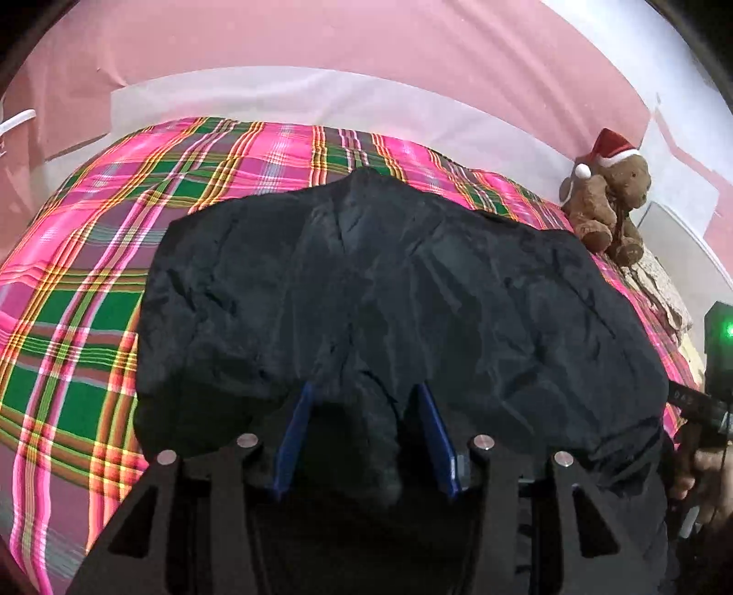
**Judging by depth only, is pixel column 287, row 314 nearer to the viewer than pixel column 152, row 184? Reply YES or NO.**
YES

**Is pixel column 226, row 126 set back farther from the camera than pixel column 177, row 207? Reply YES or NO.**
YES

**Any idea how far pixel column 177, row 207 is from pixel column 287, row 314 in meters?**
roughly 0.231m

**Which object, pixel column 214, row 111 or pixel column 314, row 316, has more distance to the camera?**
pixel column 214, row 111

**how far between pixel column 152, row 184 and pixel column 302, row 109
Measure in meters.**
roughly 0.420m

